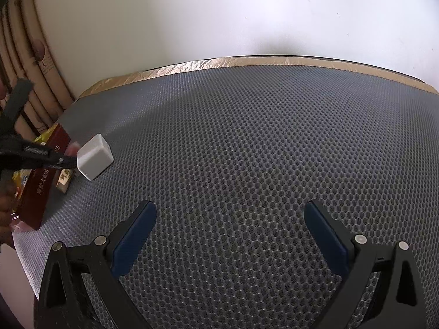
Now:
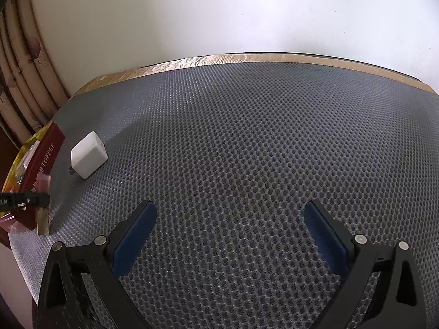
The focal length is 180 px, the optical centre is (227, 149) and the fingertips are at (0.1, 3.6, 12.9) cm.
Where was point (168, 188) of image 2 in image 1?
[174, 189]
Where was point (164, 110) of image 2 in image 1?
[170, 112]
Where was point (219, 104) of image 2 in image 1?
[224, 107]
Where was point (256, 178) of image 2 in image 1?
[260, 180]
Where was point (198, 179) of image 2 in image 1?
[203, 181]
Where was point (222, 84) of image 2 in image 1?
[227, 87]
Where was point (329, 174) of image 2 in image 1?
[332, 176]
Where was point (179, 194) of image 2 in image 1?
[184, 196]
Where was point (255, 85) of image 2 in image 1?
[259, 88]
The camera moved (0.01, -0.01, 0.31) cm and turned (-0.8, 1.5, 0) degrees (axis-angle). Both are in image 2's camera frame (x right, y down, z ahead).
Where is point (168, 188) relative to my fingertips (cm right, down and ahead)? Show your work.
Same point in image 1: (174, 189)
Lens distortion: small
With the camera's turn undone = (174, 189) rotated by (0.8, -1.5, 0) degrees = (169, 187)
Parallax in x = 169 - 168 = 1 px, too small to triangulate
Depth ≈ 15.9 cm
Right of the camera ≈ -5.5 cm
Down from the camera ≈ 3.6 cm
From the fingertips = (right, down, depth) - fingertips = (-5.5, 3.6, 15.9) - (0.1, 3.6, 12.9) = (-5.6, 0.0, 3.0) cm
If I closed now, would that point be between the fingertips? no
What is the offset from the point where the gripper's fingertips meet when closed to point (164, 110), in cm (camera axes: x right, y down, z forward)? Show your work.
Same point in image 1: (170, 112)
Lens distortion: small
With the camera's turn undone = (170, 112) rotated by (0.8, -1.5, 0) degrees = (165, 109)
Parallax in x = 165 - 164 = 1 px, too small to triangulate
Depth ≈ 25.3 cm
Right of the camera ≈ -9.4 cm
Down from the camera ≈ -5.9 cm
From the fingertips = (right, down, depth) - fingertips = (-9.4, -5.9, 25.3) - (0.1, 3.6, 12.9) = (-9.5, -9.5, 12.4) cm
If I closed now, would that point be between the fingertips? no
